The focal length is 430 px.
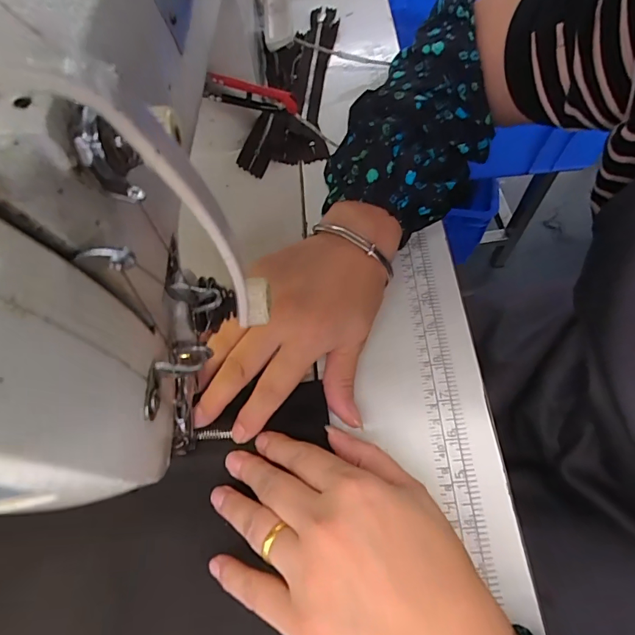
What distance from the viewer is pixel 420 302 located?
32.3 centimetres

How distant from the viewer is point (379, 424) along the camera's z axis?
11.21 inches

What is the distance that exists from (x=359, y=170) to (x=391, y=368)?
0.455 ft

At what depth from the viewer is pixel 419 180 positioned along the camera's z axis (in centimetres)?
28.9

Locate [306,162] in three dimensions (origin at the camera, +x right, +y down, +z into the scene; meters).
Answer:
(-0.010, -0.139, 0.389)

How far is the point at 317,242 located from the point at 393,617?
0.203m

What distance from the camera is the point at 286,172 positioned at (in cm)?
38.6

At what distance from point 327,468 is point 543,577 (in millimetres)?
210

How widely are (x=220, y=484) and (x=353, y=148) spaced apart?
0.802 feet

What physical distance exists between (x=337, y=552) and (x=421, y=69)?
0.332 m

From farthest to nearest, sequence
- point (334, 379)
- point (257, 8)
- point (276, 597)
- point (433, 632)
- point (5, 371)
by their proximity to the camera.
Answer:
1. point (257, 8)
2. point (334, 379)
3. point (276, 597)
4. point (433, 632)
5. point (5, 371)

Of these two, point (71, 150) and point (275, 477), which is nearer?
point (71, 150)

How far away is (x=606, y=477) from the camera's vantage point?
0.373m

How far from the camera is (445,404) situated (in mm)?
288

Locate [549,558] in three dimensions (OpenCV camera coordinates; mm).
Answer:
(174, 180, 324)

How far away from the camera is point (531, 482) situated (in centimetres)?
39.0

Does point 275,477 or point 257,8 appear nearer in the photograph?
point 275,477

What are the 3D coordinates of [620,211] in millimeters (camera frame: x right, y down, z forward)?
(199, -70, 285)

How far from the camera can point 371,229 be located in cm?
28.1

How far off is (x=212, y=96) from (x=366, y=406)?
26.4cm

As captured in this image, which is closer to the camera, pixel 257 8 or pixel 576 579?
pixel 576 579

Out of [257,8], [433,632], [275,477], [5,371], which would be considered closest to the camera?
[5,371]

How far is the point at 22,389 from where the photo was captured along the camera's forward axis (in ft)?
0.292
